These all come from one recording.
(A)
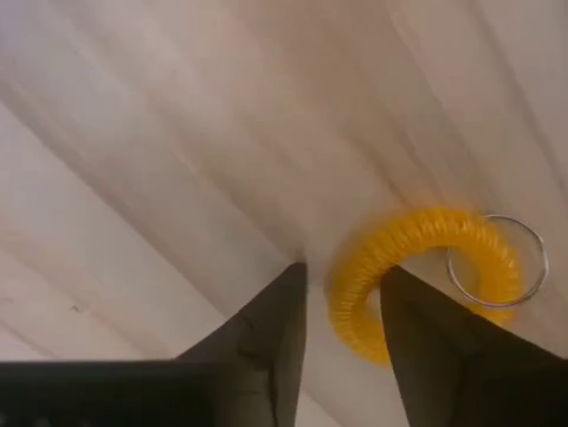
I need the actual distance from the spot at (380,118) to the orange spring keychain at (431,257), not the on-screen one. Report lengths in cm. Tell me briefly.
My estimate is 3.9 centimetres.
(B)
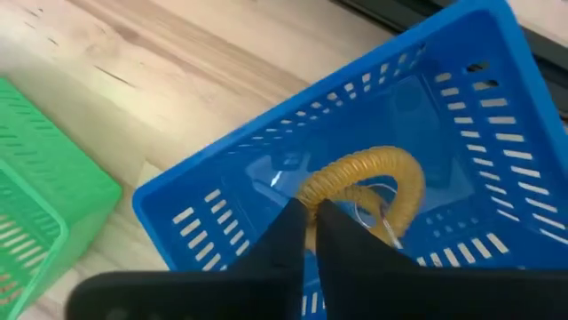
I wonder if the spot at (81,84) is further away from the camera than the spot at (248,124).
yes
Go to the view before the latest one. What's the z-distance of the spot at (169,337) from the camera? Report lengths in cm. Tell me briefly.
Approximately 11.6 centimetres.
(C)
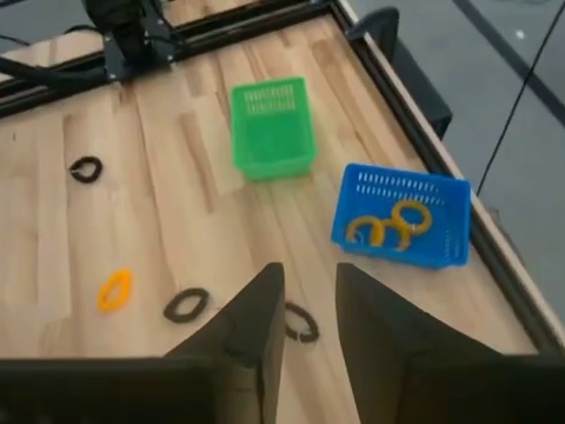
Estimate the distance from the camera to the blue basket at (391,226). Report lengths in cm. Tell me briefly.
Approximately 50.8 centimetres.
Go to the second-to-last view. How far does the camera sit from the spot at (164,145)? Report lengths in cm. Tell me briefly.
Depth: 18.1 centimetres.
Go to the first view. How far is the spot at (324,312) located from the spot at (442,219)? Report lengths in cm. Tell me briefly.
Estimated: 4.3 centimetres.
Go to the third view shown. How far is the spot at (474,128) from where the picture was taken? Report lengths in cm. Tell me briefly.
Roughly 159.2 centimetres from the viewpoint.
